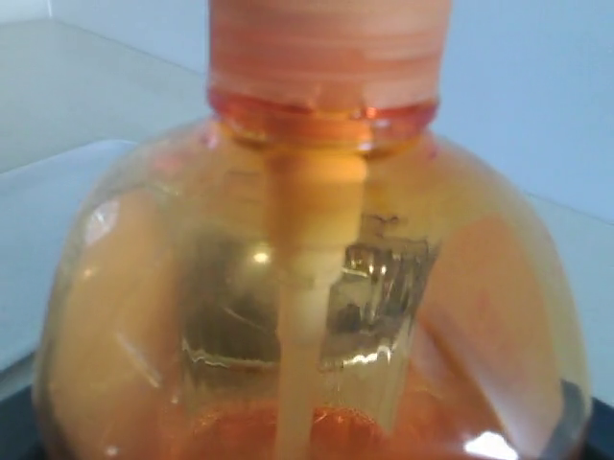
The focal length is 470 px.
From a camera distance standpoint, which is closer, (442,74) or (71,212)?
(71,212)

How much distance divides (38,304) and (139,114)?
1.058ft

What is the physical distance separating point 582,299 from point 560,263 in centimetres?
4.4

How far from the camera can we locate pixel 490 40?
0.48m

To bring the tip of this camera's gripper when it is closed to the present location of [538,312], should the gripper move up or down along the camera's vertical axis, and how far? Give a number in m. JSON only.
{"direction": "down", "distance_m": 0.046}

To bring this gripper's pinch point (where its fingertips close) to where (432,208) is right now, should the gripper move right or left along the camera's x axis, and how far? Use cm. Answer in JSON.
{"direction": "right", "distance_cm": 11.5}

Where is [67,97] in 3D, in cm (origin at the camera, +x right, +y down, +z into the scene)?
(-29.7, -14.1, 59.6)

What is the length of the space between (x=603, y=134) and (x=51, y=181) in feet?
1.70

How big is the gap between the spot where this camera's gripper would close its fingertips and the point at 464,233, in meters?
0.32

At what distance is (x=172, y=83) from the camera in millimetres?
682

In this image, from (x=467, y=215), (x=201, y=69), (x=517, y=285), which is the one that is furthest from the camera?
(x=201, y=69)

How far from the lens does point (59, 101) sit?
1.919 ft

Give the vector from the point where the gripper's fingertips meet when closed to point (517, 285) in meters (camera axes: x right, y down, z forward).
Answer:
(0.170, 0.028, 0.260)

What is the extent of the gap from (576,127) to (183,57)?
0.55 m

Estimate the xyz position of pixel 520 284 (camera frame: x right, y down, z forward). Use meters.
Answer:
(0.173, 0.060, 0.382)

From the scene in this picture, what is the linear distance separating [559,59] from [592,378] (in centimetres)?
29.0

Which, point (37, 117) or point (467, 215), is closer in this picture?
point (467, 215)

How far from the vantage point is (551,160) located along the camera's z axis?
489 millimetres

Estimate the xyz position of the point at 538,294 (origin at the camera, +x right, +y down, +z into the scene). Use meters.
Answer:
(0.185, 0.067, 0.377)

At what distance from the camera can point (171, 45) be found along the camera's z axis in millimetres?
734

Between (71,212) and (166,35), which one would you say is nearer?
(71,212)

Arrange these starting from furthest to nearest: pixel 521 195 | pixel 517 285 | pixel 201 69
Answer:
1. pixel 201 69
2. pixel 521 195
3. pixel 517 285

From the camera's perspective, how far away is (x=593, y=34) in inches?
16.78

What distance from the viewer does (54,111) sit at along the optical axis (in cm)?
55.8

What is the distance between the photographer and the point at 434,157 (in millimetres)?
511

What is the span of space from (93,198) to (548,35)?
0.44 m

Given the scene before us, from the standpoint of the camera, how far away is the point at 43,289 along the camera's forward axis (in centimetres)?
32.6
